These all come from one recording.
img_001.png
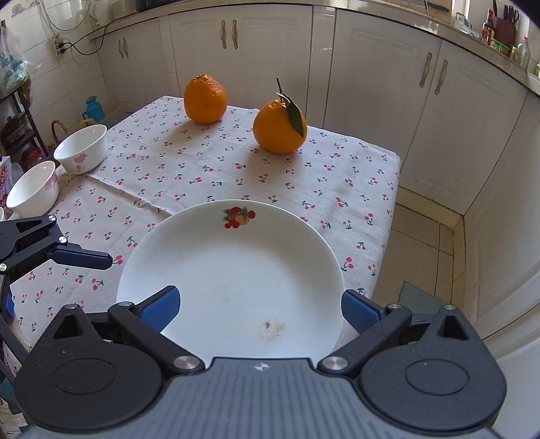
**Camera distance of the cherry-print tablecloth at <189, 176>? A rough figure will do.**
approximately 34 cm

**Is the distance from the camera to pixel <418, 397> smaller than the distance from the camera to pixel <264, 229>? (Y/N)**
Y

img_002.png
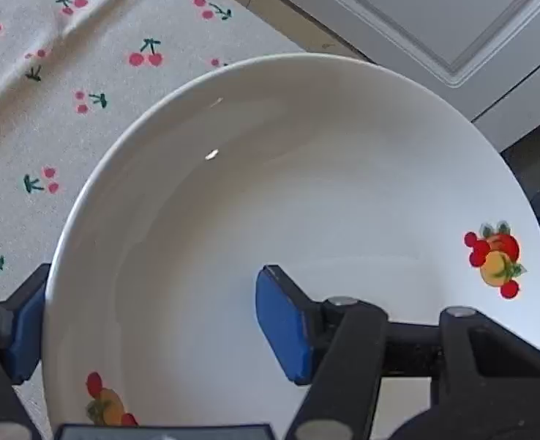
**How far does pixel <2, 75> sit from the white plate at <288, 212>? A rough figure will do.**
approximately 13 cm

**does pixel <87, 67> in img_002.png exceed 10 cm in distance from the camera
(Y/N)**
Y

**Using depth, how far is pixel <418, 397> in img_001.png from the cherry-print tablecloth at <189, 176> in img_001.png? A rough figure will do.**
approximately 35 cm

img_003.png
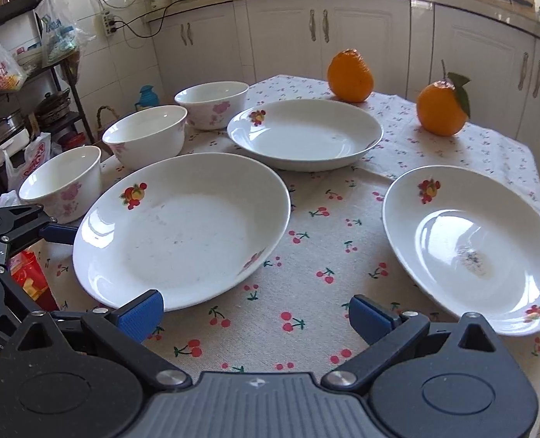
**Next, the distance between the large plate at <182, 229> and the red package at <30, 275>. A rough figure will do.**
approximately 40 cm

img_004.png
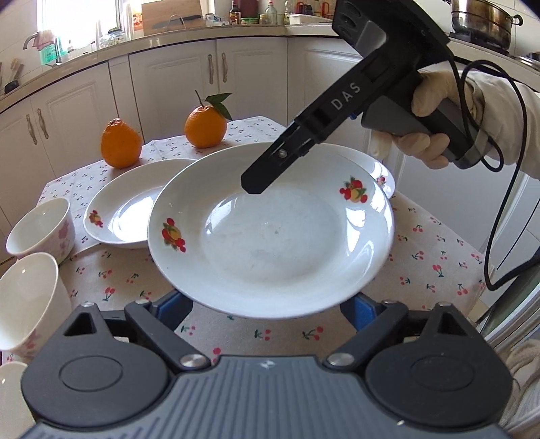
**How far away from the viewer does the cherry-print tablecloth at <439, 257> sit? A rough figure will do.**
approximately 24 cm

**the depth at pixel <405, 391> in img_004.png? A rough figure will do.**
approximately 4 cm

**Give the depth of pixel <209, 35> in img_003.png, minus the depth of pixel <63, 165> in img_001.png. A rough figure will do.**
99 cm

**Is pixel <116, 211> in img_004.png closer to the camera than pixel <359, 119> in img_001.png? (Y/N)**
Y

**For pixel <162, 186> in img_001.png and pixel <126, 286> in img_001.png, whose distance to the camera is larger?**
pixel <162, 186> in img_001.png

